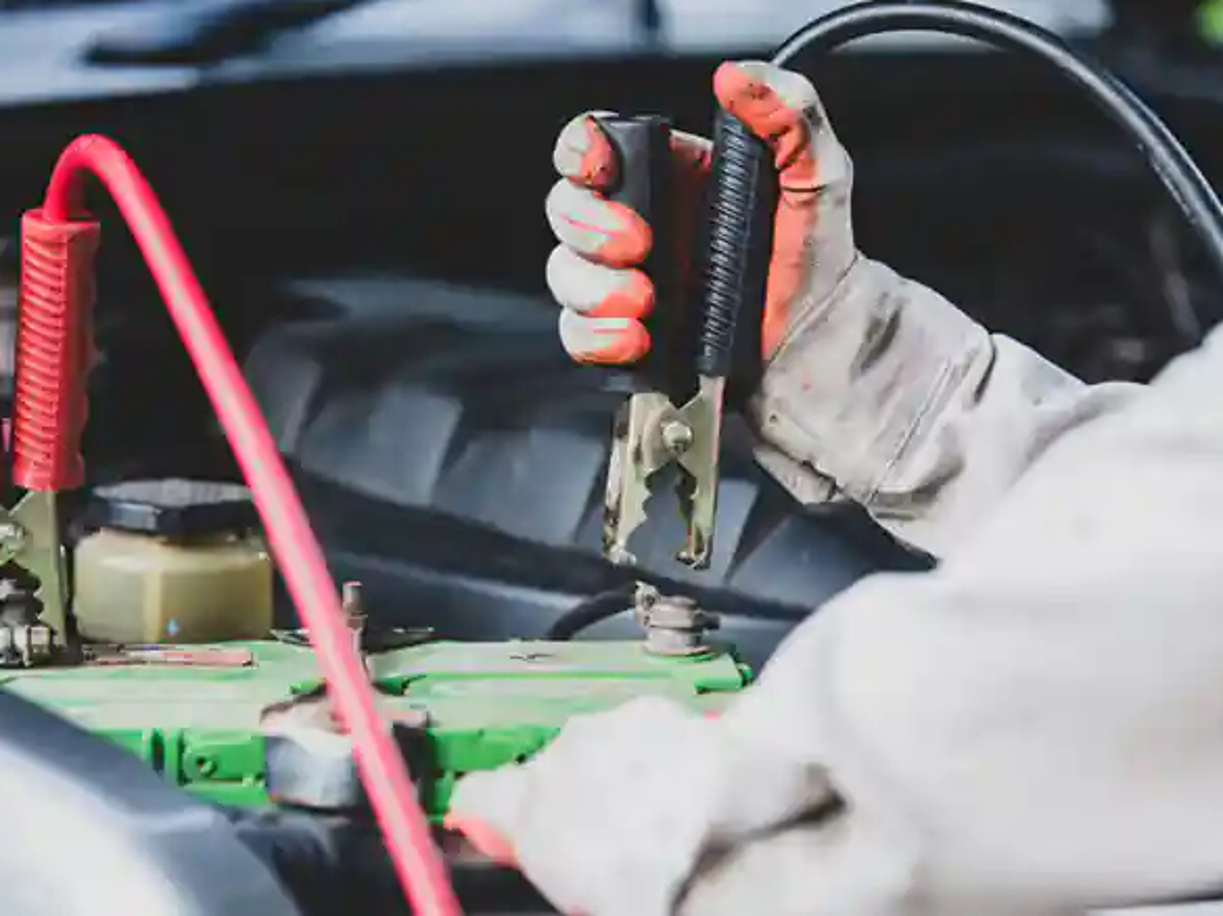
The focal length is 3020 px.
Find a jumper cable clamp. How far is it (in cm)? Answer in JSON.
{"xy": [34, 442], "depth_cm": 96.3}
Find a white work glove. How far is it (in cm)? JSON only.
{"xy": [822, 327], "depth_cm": 104.8}
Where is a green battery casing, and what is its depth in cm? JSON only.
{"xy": [406, 678], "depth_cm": 97.8}
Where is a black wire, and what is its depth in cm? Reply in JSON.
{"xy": [1077, 74], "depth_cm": 103.7}
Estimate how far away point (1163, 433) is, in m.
0.735
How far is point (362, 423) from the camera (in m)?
1.343
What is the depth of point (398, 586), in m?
1.242
